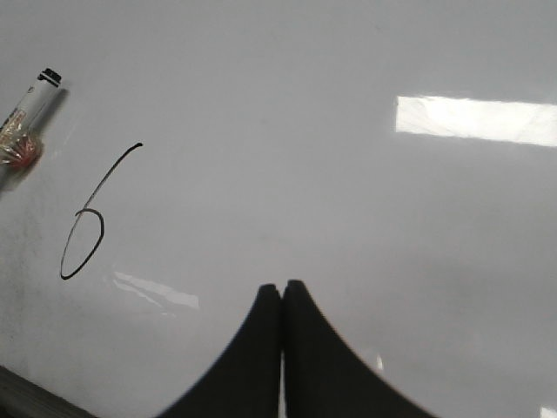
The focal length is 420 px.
Operator: Estimate the camera's range to the marker.
Robot: 0.350 meters
Operator: Does the photo show a whiteboard? (yes/no)
Robot: yes
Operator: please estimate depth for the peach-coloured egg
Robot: No peach-coloured egg in view, so I can't say.
Operator: Locate a dark rail and estimate the distance from the camera (m).
Robot: 26,391, 0.290 meters
